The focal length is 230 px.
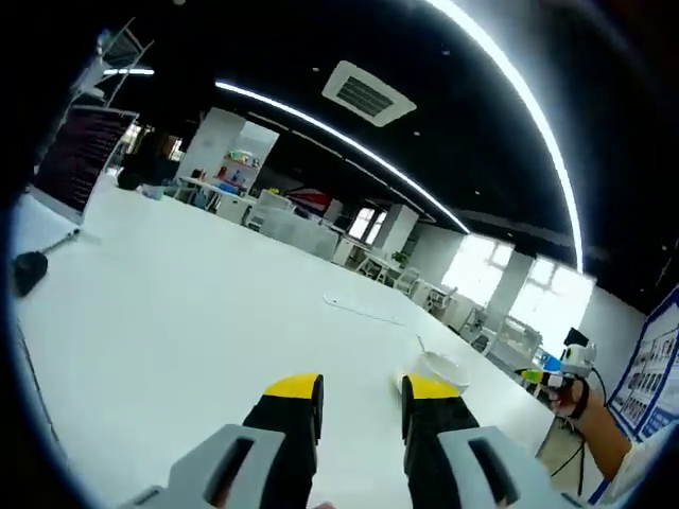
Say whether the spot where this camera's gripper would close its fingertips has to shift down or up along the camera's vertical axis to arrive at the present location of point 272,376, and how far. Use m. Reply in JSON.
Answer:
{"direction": "down", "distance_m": 0.069}

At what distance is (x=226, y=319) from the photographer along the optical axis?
0.283 m

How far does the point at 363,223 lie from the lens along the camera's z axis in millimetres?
6033

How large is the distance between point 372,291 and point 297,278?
445 mm

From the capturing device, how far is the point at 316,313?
48.0cm

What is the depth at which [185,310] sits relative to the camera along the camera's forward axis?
0.792 ft

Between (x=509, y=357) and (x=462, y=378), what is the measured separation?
1750 millimetres

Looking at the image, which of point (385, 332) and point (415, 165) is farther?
point (415, 165)

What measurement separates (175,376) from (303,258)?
32.82 inches

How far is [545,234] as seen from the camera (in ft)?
9.550

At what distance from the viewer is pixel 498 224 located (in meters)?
3.860

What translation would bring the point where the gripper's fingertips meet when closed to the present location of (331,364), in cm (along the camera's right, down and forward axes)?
(-3.5, 8.5, 19.8)

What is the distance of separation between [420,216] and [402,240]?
1022mm

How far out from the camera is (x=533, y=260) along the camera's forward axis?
3.830m

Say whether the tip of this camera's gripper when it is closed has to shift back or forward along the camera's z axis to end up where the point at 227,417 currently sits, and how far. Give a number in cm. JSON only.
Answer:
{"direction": "forward", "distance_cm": 2.2}

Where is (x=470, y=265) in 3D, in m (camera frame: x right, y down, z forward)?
(3.019, -0.257, 5.387)

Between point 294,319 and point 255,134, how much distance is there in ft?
13.431

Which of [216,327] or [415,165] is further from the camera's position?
[415,165]

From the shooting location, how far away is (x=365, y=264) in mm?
4887

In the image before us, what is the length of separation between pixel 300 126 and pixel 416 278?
3.991 m

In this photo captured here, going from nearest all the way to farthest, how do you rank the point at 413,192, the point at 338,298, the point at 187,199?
the point at 338,298 → the point at 187,199 → the point at 413,192

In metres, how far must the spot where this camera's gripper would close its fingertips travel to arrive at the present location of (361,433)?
0.153

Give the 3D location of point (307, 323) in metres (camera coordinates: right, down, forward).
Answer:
(-0.092, 0.092, 0.410)

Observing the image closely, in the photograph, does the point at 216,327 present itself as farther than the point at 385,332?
No

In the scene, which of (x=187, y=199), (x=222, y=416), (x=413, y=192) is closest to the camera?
(x=222, y=416)

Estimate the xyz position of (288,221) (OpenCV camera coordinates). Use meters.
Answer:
(-0.368, -0.294, 1.151)

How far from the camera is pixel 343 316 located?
539 mm
